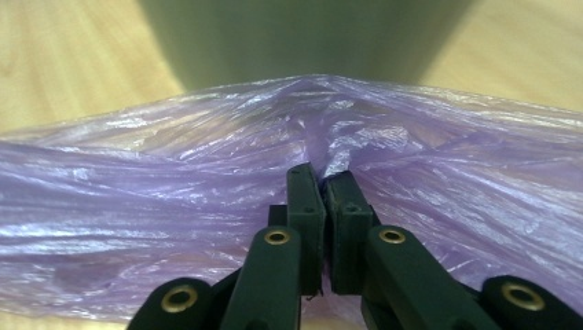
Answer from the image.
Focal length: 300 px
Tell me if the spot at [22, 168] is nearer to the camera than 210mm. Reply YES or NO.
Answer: YES
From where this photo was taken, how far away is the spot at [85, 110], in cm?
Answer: 14.7cm
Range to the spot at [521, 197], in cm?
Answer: 11.9cm
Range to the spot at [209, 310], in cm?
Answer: 5.4cm
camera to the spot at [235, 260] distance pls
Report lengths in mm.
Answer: 96mm
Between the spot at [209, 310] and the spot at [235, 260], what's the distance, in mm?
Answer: 43mm
